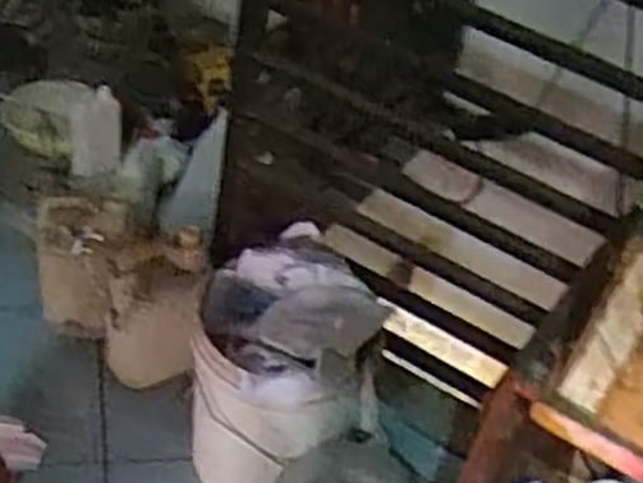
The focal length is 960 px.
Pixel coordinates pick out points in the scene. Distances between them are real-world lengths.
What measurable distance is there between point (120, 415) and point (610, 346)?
1.17 metres

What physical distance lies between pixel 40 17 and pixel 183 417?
128.1 cm

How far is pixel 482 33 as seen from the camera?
1.39 meters

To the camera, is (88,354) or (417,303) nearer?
(417,303)

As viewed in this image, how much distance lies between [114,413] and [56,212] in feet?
1.29

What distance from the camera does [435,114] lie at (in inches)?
60.28

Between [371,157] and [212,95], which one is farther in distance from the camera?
[212,95]

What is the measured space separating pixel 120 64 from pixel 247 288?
45.17 inches

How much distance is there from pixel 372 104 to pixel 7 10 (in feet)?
4.46

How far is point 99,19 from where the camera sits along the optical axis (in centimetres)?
250.0

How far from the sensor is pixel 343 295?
1.56 m

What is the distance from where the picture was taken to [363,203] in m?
1.66

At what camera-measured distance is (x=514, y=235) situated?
1.48 metres

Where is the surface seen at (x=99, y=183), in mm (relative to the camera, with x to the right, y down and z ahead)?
(-463, -120, 2013)

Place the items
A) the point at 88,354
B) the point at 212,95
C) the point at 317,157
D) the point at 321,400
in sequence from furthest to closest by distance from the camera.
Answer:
the point at 212,95 > the point at 88,354 > the point at 317,157 > the point at 321,400

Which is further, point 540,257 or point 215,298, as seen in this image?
point 215,298

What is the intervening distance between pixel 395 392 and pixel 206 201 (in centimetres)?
53.0

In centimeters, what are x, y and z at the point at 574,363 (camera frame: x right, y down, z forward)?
(22.6, 10.9, 86.2)

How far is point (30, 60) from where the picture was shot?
8.458 ft

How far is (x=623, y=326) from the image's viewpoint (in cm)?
81.2

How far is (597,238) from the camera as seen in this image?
1372 mm

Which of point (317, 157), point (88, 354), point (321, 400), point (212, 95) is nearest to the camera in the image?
point (321, 400)

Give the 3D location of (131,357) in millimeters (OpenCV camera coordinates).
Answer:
(-353, 214, 1765)
